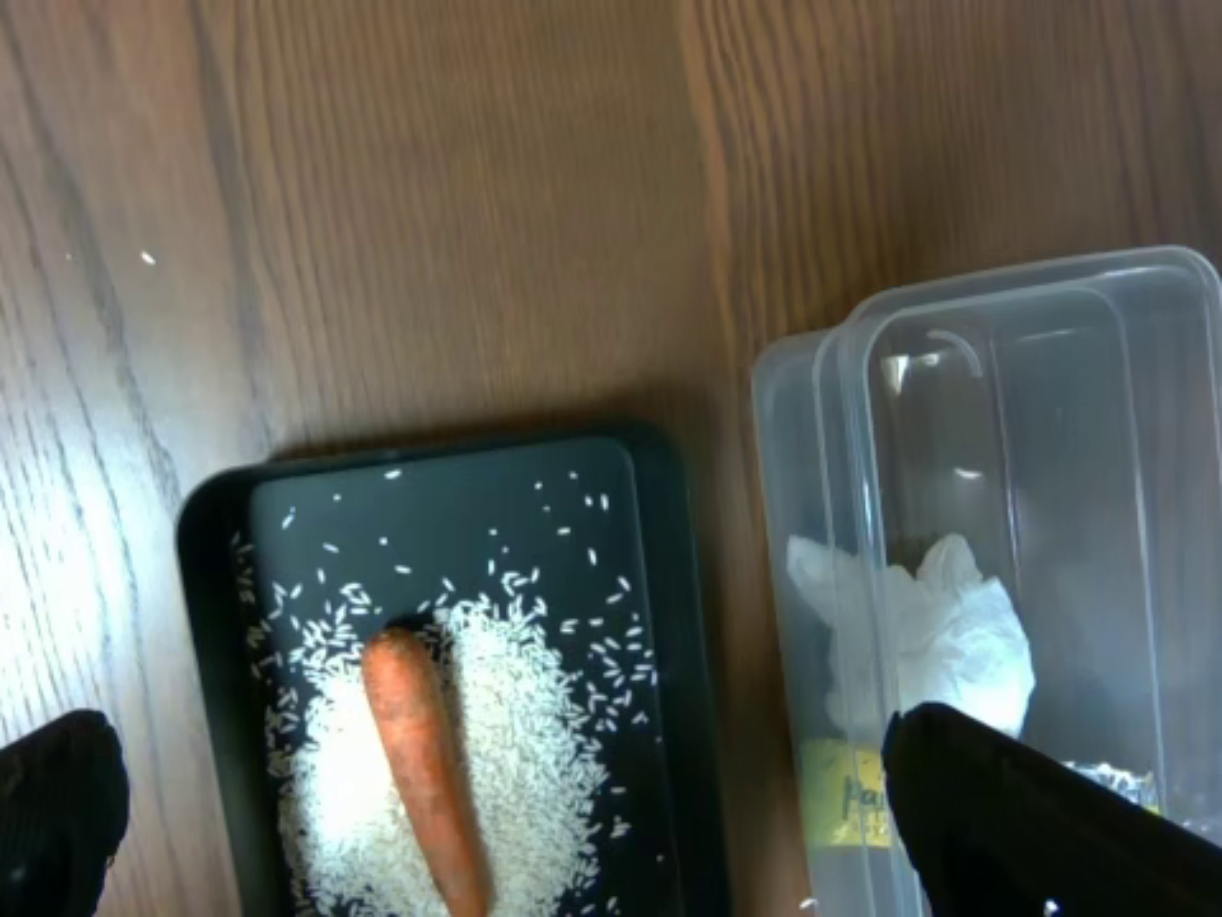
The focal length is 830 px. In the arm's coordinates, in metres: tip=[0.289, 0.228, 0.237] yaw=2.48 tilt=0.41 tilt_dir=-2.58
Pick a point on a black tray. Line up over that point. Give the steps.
Black tray: pixel (456, 492)
Spot straight below the gripper: (410, 498)
Offset right in the image ≈ 0.019 m
Offset up in the image ≈ 0.002 m
Image right, in the arm's axes = (cos(yaw), sin(yaw)) = (cos(2.48), sin(2.48)) = (-0.789, 0.614)
Image up, in the arm's axes = (-sin(yaw), cos(yaw)) = (-0.614, -0.789)
Move = offset right × image right + offset up × image up = 0.019 × (-0.789, 0.614) + 0.002 × (-0.614, -0.789) = (-0.016, 0.010) m
Target = tip + move = (0.289, 0.228) + (-0.016, 0.010) = (0.273, 0.238) m
Distance to move = √((-0.016)² + 0.010²) = 0.019 m
Lined up to begin with (within 0.02 m)? 0.019 < 0.02, so yes
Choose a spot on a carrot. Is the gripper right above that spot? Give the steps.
Carrot: pixel (400, 678)
Spot straight below the gripper: (410, 498)
Offset right in the image ≈ -0.005 m
Offset up in the image ≈ -0.067 m
Image right, in the arm's axes = (cos(yaw), sin(yaw)) = (cos(2.48), sin(2.48)) = (-0.789, 0.614)
Image up, in the arm's axes = (-sin(yaw), cos(yaw)) = (-0.614, -0.789)
Move = offset right × image right + offset up × image up = -0.005 × (-0.789, 0.614) + (-0.067) × (-0.614, -0.789) = (0.045, 0.050) m
Target = tip + move = (0.289, 0.228) + (0.045, 0.050) = (0.334, 0.278) m
Distance to move = √(0.045² + 0.050²) = 0.067 m
Lined up (within 0.02 m)? 0.067 ≥ 0.02, so no
